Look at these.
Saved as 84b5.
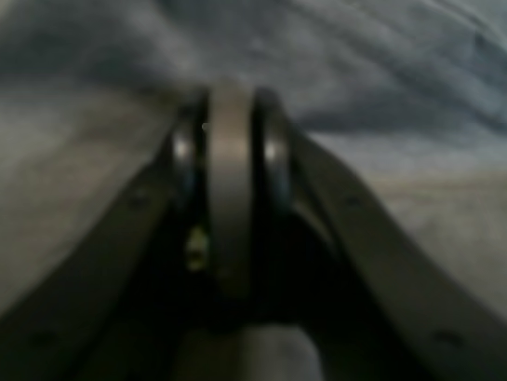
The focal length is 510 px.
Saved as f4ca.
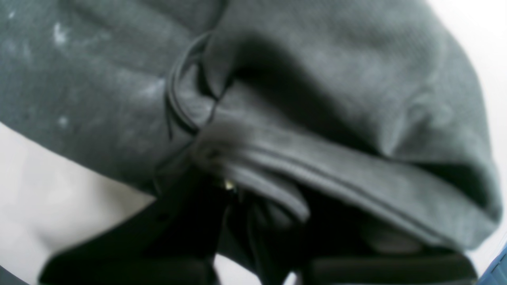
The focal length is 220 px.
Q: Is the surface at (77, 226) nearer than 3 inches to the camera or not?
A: no
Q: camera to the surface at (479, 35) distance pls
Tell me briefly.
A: Somewhere near 5.1 inches.
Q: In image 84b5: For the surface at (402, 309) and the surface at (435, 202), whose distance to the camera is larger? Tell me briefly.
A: That's the surface at (435, 202).
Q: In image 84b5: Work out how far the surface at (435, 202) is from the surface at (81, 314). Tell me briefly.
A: Somewhere around 3.9 inches.
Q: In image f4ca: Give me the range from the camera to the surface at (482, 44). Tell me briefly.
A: 5.3 inches.
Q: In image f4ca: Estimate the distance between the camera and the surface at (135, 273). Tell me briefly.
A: 1.5 inches or so.
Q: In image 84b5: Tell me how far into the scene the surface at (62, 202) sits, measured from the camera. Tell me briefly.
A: The camera is 4.3 inches from the surface at (62, 202).
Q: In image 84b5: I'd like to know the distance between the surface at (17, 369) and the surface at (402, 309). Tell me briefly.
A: Close to 1.7 inches.
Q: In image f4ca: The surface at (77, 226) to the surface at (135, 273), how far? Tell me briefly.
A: Just about 6.2 inches.
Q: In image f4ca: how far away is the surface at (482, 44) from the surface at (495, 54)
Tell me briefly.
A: About 0.7 inches, straight-line.
